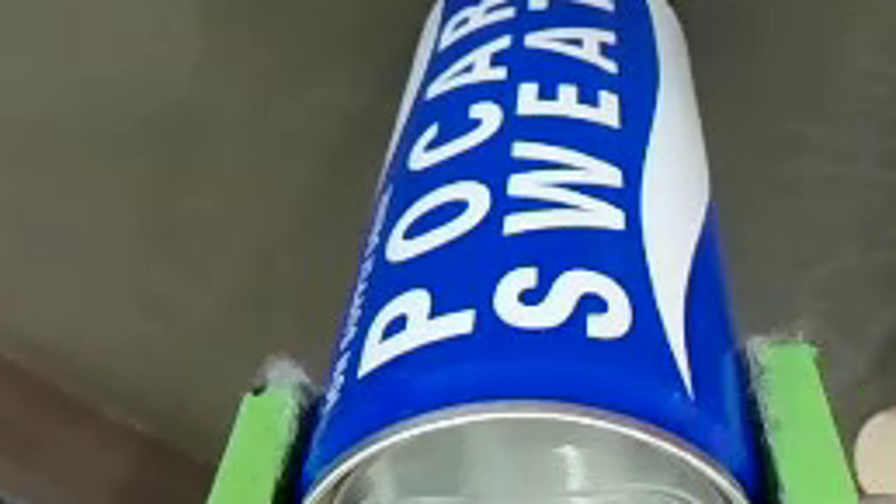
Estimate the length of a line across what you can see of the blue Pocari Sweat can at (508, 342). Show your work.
True span ≈ 4.2 cm
Edges: (342, 342), (734, 342)
Span in the image = 734 − 342 = 392 px
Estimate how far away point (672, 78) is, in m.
0.183
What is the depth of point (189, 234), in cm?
26.1
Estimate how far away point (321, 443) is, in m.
0.116
